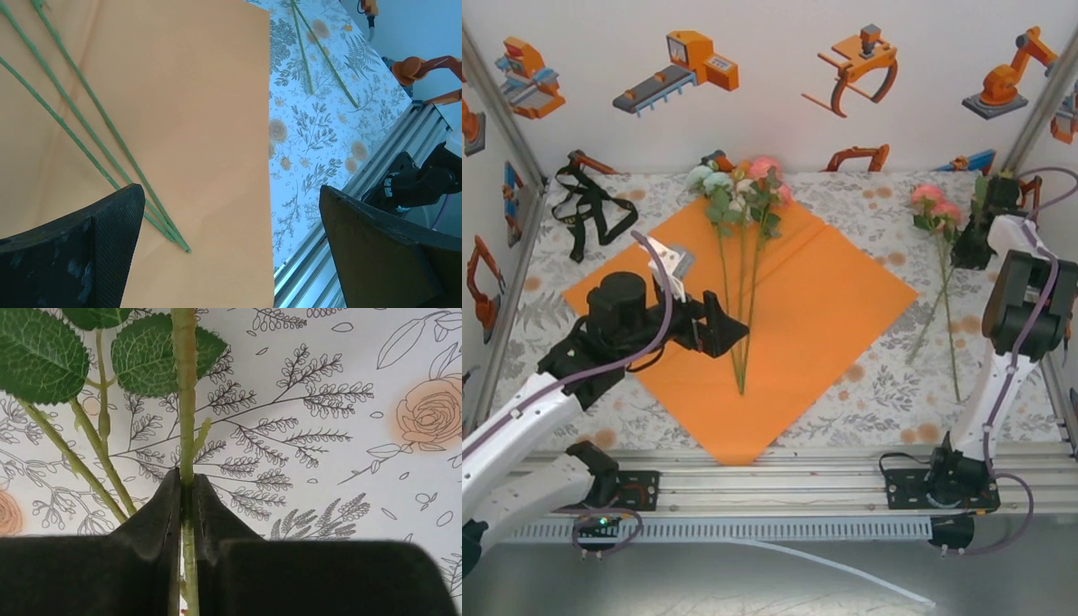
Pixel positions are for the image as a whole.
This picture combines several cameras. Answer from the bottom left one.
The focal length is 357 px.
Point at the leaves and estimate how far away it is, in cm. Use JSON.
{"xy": [23, 350], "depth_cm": 10.8}
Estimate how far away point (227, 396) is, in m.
0.15
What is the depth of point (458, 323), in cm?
12.0
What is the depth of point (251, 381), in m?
0.14
